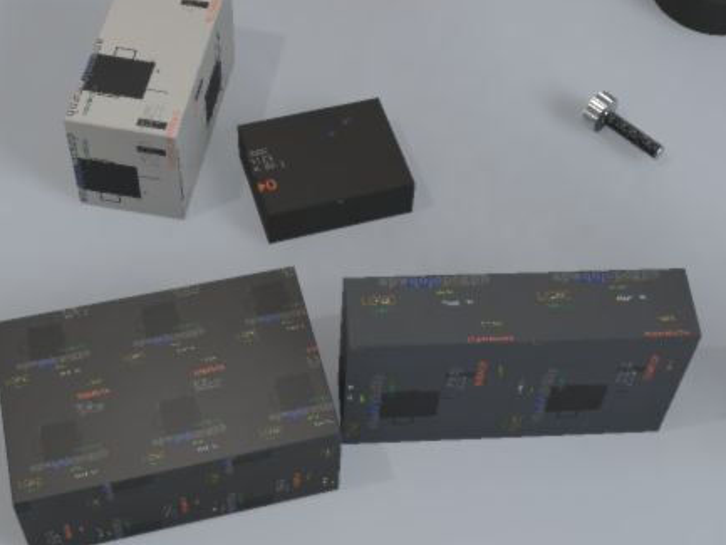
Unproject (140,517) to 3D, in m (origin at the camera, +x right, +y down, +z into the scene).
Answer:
(-0.105, 0.115, 0.633)

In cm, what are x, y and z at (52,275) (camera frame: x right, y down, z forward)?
(-16.9, 0.2, 73.4)

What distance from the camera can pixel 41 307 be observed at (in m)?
0.722

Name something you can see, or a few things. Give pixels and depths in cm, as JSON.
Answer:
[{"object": "box", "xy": [163, 410], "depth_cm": 62.2}]

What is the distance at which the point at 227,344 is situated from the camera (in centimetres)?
64.4

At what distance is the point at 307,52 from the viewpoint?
2.755ft

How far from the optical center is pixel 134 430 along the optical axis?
0.615 m

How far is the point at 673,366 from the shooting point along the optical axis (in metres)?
0.637

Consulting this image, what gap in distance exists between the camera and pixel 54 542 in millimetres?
631

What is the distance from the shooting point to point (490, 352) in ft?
2.020

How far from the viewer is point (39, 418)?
0.617 meters
